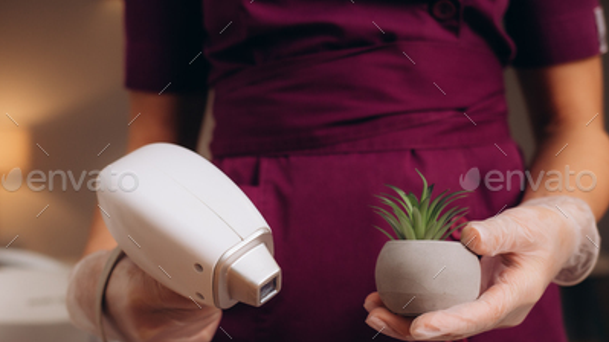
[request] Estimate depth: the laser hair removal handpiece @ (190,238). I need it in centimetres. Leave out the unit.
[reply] 42.9
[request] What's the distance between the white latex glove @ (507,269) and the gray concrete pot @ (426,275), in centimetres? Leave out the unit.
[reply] 8.9
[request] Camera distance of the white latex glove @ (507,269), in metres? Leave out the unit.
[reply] 0.494
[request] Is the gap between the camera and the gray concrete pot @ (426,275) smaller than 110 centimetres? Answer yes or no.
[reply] yes
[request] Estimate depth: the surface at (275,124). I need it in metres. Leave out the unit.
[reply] 0.599
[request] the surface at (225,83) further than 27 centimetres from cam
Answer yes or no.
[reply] yes
